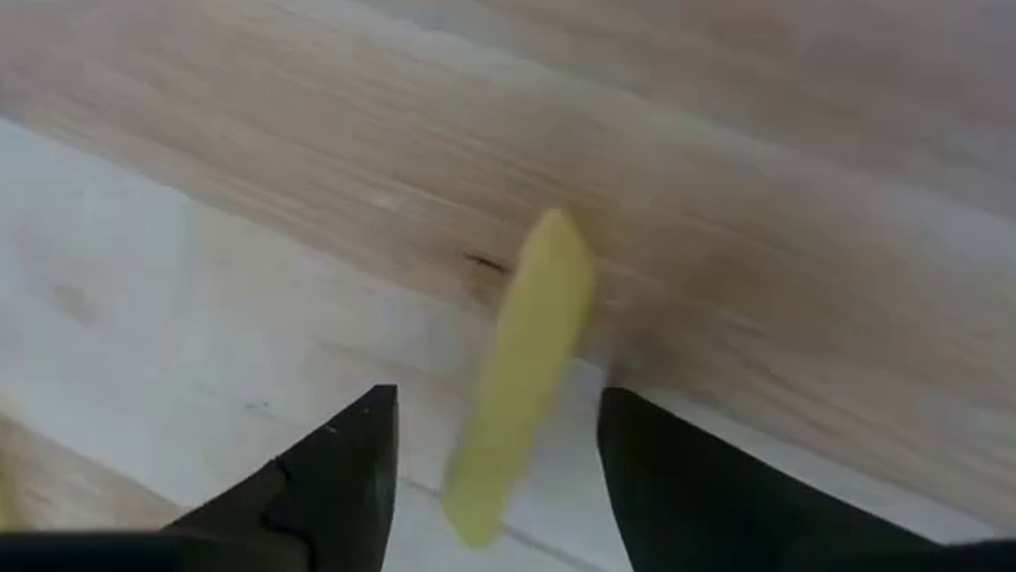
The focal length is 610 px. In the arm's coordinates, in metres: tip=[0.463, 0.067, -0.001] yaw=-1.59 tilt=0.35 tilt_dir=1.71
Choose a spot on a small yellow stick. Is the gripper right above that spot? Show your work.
Small yellow stick: at (521, 373)
Spot straight below the gripper: (510, 392)
Error right in the image ~ 0.002 m
Error up in the image ~ 0.004 m
Image right, in the arm's axes = (cos(yaw), sin(yaw)) = (cos(-1.59), sin(-1.59)) = (-0.019, -1.000)
Image up, in the arm's axes = (-sin(yaw), cos(yaw)) = (1.000, -0.019)
Move = error right * image right + error up * image up = 0.002 * (-0.019, -1.000) + 0.004 * (1.000, -0.019) = (0.004, -0.002) m
Goal = tip + move = (0.463, 0.067) + (0.004, -0.002) = (0.467, 0.065) m
Distance to move = sqrt(0.004**2 + (-0.002)**2) = 0.004 m
Lined up (within 0.02 m)? 0.004 < 0.02, so yes
